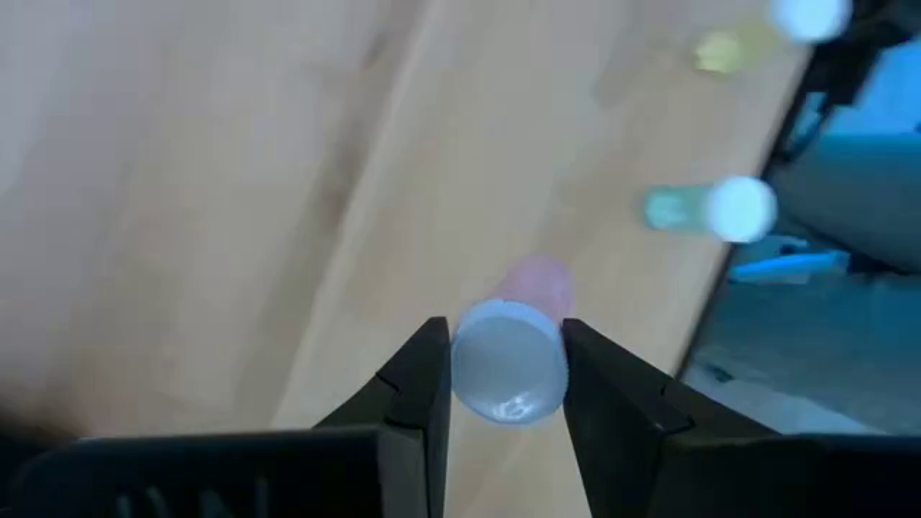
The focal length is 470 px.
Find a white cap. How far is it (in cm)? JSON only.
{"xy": [740, 209], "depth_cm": 18.5}
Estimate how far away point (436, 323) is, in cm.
10.3
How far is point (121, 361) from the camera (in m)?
0.26
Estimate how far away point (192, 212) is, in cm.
25.7
